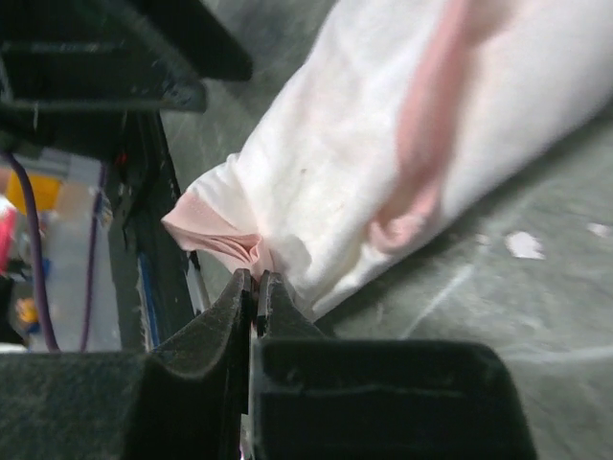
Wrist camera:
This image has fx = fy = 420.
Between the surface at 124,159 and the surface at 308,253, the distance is 28cm.
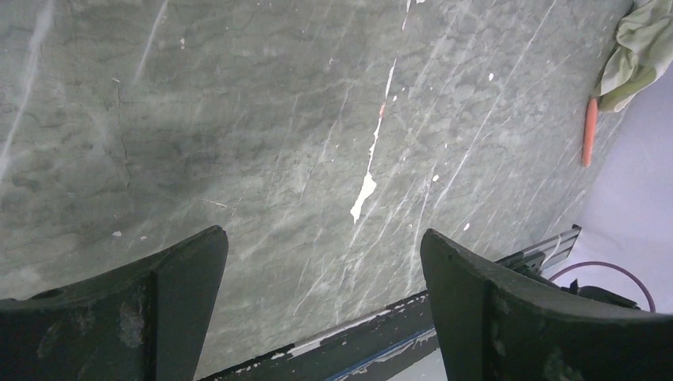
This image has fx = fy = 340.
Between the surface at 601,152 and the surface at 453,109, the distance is 46cm.
